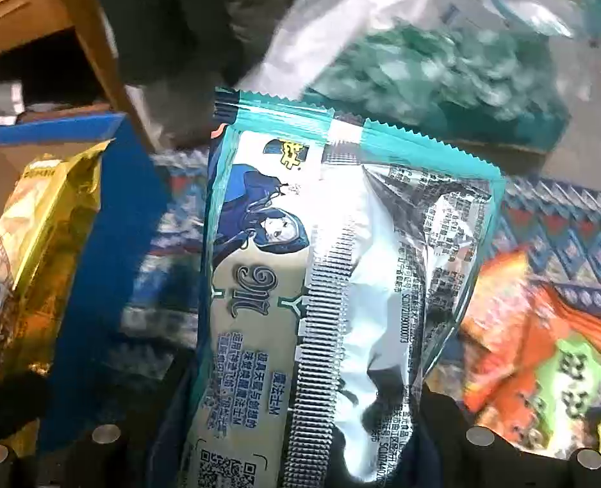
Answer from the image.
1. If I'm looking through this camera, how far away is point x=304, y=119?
~11.1 cm
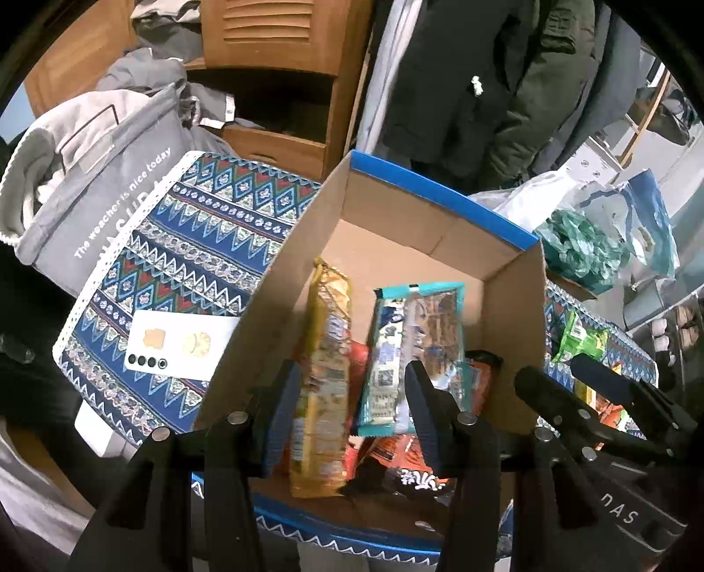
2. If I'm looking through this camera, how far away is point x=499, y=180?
~43.0 cm
